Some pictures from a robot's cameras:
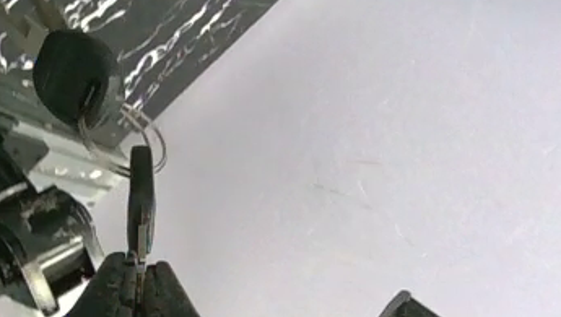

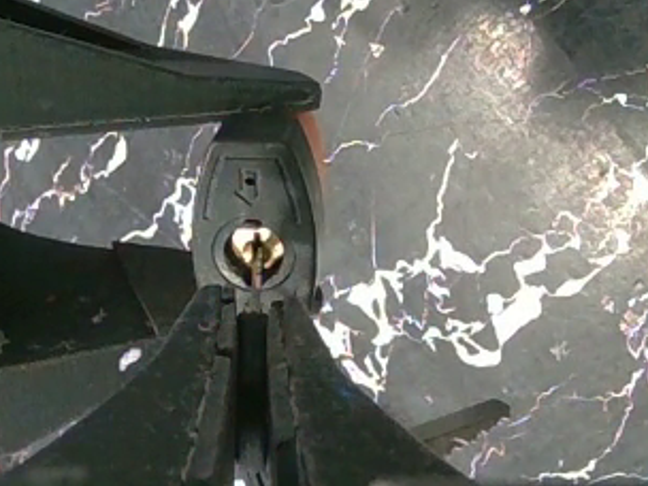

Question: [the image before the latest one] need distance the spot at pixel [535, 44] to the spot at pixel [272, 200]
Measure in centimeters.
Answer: 30.6

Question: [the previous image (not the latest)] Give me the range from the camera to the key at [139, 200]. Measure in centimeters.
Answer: 15.8

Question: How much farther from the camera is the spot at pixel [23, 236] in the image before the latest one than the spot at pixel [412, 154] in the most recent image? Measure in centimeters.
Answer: 12.1

